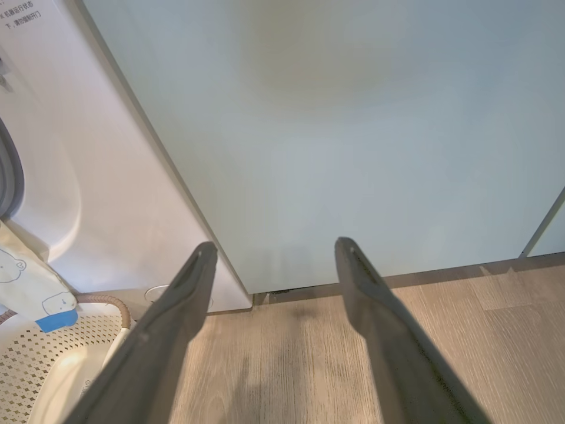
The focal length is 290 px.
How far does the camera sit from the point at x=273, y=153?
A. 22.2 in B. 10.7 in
B
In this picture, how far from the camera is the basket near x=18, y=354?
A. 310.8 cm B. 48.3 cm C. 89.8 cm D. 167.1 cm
B
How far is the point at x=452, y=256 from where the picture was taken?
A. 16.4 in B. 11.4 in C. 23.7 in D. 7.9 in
A
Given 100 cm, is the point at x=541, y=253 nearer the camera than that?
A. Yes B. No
A
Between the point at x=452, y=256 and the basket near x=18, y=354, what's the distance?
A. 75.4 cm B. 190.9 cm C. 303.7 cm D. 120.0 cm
A
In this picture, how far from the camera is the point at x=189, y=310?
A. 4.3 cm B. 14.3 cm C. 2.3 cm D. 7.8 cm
D
